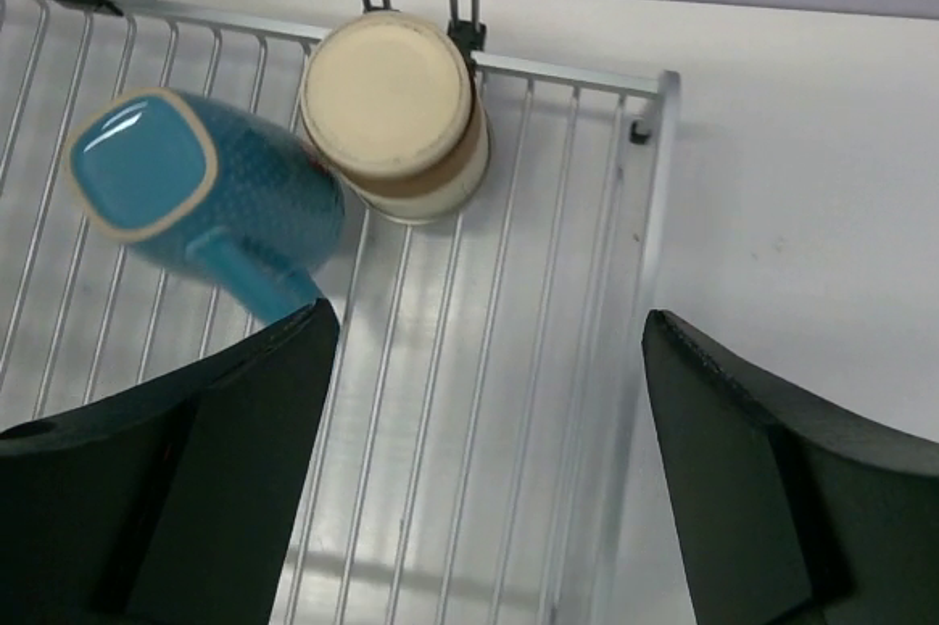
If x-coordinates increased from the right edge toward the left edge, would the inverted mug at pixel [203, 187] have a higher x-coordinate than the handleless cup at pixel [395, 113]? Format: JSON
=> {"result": "yes"}
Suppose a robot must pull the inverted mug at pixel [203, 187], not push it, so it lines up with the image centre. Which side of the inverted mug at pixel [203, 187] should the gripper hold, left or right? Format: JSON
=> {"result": "right"}
